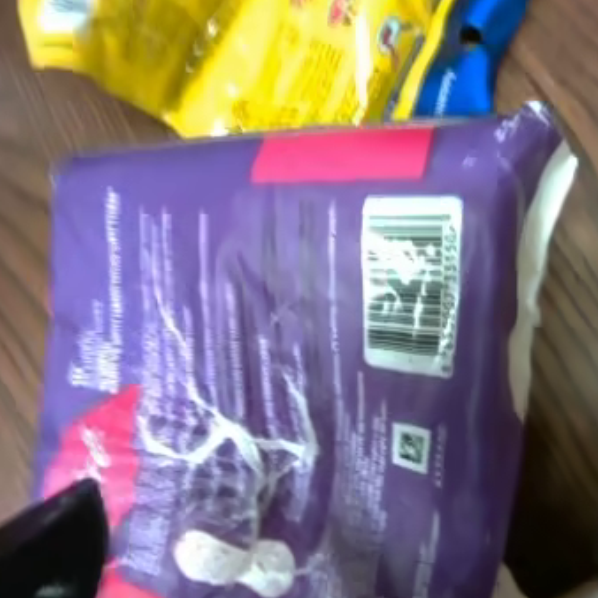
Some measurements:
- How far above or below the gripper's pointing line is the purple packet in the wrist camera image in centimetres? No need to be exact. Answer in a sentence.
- On the wrist cam picture, the purple packet is away from where the fingers aim, vertically, by 3 centimeters up.
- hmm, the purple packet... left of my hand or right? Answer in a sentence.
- Compared with the jaws, the purple packet is off to the left.
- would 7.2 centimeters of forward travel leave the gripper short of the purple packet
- no
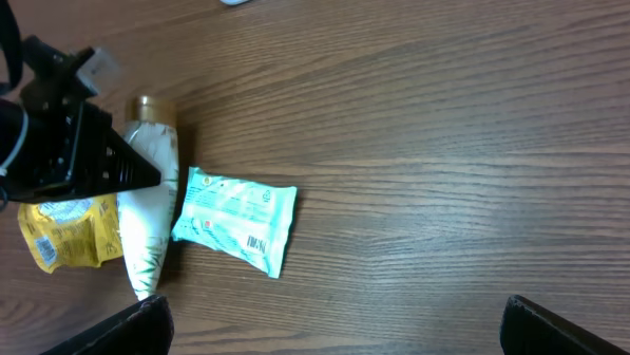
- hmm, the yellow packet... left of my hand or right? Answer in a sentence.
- Compared with the jaws, the yellow packet is off to the left.
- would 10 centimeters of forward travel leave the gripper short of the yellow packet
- yes
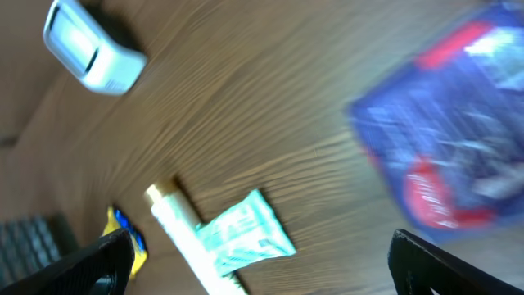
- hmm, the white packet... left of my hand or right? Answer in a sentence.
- Compared with the jaws, the white packet is off to the left.
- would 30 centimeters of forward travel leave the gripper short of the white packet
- no
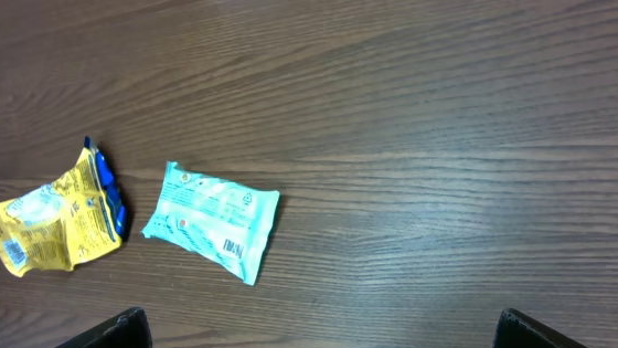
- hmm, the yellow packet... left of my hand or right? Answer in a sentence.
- Compared with the jaws, the yellow packet is off to the left.
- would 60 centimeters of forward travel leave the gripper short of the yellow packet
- no
